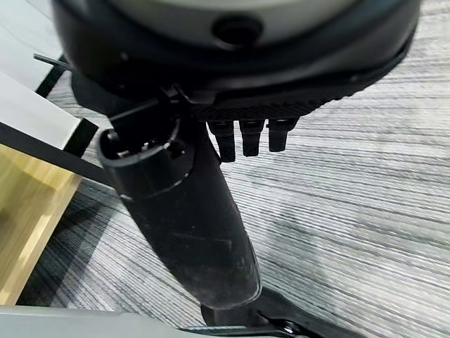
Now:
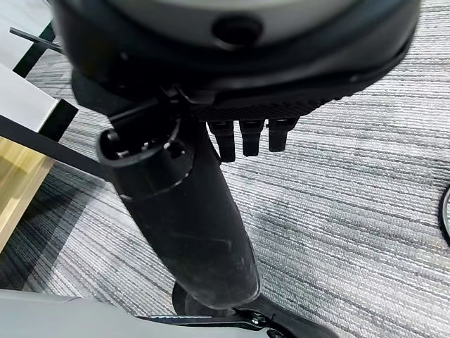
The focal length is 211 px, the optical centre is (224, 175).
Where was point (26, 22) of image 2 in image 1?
[44, 45]
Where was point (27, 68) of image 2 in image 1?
[48, 89]
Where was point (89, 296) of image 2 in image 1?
[118, 307]
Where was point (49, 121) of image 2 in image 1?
[72, 139]
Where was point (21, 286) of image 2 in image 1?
[50, 300]
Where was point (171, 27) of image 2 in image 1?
on the gripper
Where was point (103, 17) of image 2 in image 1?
on the gripper
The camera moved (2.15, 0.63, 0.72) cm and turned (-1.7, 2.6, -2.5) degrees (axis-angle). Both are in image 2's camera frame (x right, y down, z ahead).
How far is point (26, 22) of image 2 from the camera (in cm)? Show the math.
Match in image 1: (44, 45)
Lens distortion: too large to triangulate
Depth by eye ~ 84.9 cm
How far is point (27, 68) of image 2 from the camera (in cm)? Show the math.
Match in image 1: (48, 89)
Lens distortion: small
Without the rotation = (48, 89) rotated by (1.7, -2.6, 2.5) degrees = (33, 70)
Disparity in x = 33 - 27 = 6 px, too small to triangulate
Depth by eye ~ 91.5 cm
